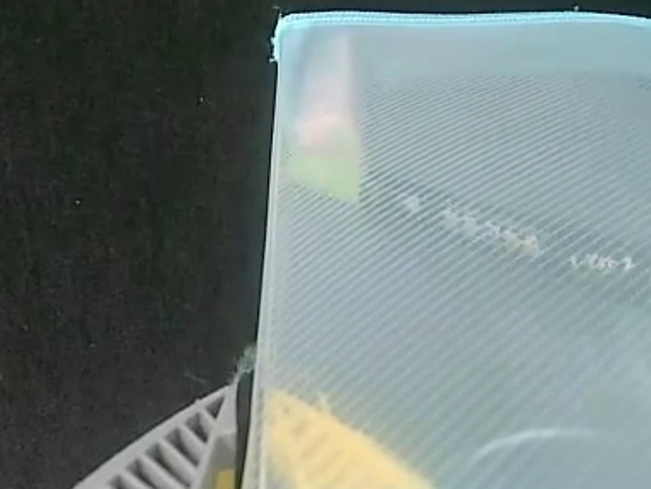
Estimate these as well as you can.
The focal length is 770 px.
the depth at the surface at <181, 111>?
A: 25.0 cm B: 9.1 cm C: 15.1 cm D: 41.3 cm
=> A
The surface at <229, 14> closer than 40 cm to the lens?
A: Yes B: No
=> A
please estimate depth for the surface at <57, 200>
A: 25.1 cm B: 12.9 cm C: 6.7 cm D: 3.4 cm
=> A
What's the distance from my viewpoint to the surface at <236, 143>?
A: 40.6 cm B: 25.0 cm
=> B
